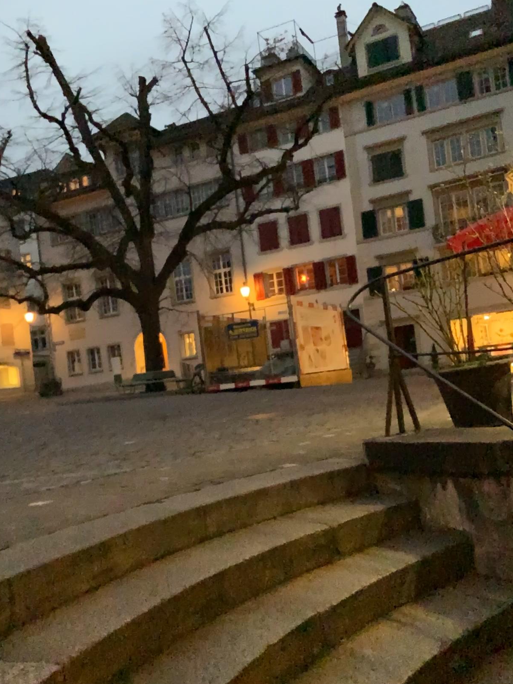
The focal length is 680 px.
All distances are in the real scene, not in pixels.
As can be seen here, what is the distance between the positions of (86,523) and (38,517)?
36 centimetres

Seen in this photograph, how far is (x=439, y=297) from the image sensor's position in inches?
161

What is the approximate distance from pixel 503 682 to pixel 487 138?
2764mm

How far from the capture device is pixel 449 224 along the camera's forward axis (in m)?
4.13

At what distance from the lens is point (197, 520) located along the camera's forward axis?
2925mm

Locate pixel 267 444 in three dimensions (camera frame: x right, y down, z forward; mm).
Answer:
(80, 711, 4722)

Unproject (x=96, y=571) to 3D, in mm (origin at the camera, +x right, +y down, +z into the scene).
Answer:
(-562, 804, 2358)

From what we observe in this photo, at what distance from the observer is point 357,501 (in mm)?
3466

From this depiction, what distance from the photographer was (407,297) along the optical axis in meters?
4.31

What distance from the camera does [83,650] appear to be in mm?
1807

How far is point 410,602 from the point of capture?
9.33ft

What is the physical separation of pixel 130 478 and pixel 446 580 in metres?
1.79

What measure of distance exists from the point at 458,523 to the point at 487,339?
1.18 metres

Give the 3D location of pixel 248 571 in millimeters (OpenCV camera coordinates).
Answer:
(-30, 888, 2613)

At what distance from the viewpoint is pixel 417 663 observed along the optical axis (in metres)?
2.27

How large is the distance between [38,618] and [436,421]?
246 centimetres

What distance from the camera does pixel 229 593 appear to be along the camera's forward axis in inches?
98.7

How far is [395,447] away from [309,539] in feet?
2.31
